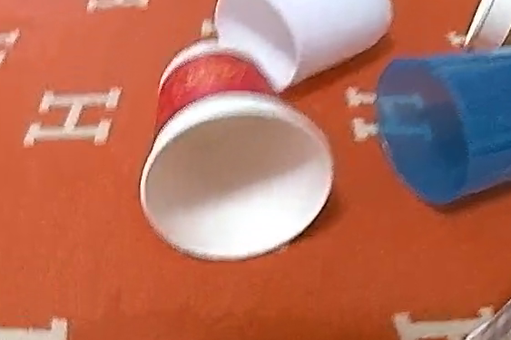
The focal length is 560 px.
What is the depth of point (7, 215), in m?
0.25
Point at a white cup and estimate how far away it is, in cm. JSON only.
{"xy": [299, 22], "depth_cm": 27.5}
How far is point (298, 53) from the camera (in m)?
0.28
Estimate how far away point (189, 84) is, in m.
0.22
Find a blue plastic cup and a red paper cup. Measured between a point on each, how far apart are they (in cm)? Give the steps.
Blue plastic cup: pixel (471, 124), depth ≈ 21.7 cm
Red paper cup: pixel (240, 173), depth ≈ 22.1 cm
Difference across the image ≈ 9.9 cm
Depth difference = 22.1 - 21.7 = 0.4 cm
Distance = √(difference across the image² + depth difference²) = √(9.9² + 0.4²) = 9.9 cm
